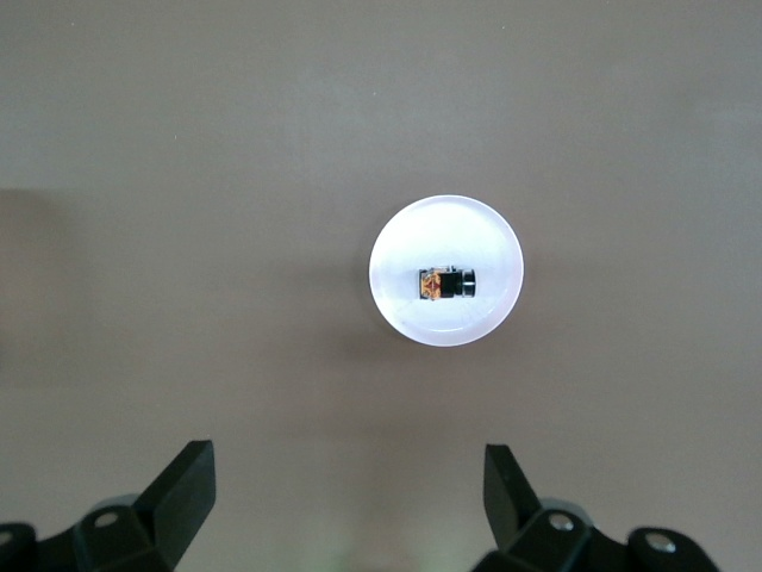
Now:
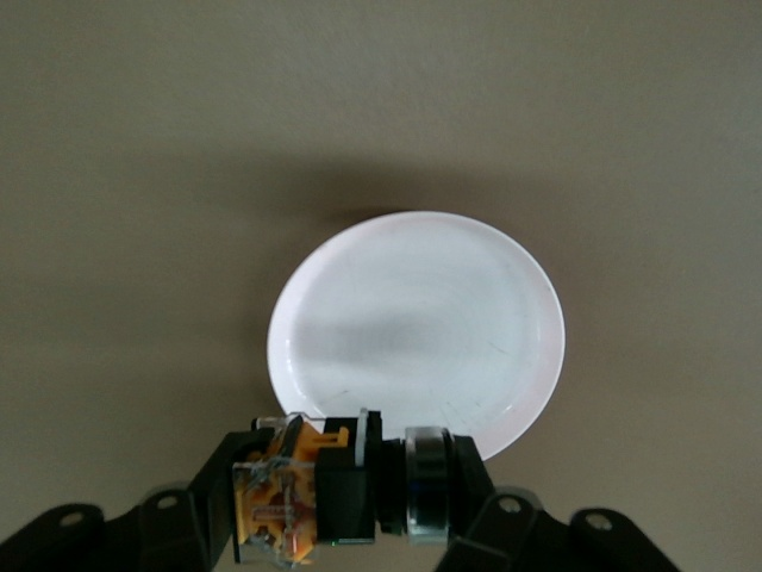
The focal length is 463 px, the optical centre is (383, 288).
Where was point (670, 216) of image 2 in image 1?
[567, 182]
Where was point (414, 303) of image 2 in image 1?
[441, 246]
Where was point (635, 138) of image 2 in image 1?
[538, 147]
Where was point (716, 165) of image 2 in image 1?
[583, 153]
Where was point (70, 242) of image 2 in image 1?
[269, 237]
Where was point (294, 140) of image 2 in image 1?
[372, 172]
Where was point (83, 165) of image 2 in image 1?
[276, 198]
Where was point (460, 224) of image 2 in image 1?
[457, 200]
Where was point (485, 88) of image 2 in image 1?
[459, 135]
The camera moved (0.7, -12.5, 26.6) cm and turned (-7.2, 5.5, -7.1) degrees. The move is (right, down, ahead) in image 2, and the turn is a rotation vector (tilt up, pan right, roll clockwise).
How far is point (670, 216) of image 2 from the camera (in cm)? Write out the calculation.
Same point in image 1: (567, 182)
Lens distortion: small
Without the rotation = (567, 182) rotated by (7.2, -5.5, 7.1) degrees = (538, 145)
Shift in x = 538 - 670 = -132 px
Pixels from centre = 538 - 383 = 155 px
Depth = (focal length * move right - pixels from centre * move ahead) / shift = (463 * 0.7 - 155 * 26.6) / (-132) = (324.1 - 4123) / (-132) = -3798.9 / (-132) = 28.8 cm
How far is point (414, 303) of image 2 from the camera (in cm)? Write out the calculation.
Same point in image 1: (441, 246)
Lens distortion: small
Without the rotation = (441, 246) rotated by (7.2, -5.5, 7.1) degrees = (405, 192)
Shift in y = 192 - 303 = -111 px
Pixels from centre = 192 - 288 = -96 px
Depth = (focal length * move down - pixels from centre * move ahead) / shift = (463 * (-12.5) - (-96) * 26.6) / (-111) = (-5787.5 - (-2553.6)) / (-111) = -3233.9 / (-111) = 29.1 cm
